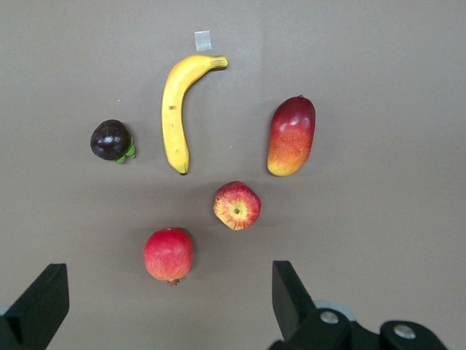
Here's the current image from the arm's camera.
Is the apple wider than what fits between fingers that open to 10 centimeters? No
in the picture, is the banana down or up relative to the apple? Up
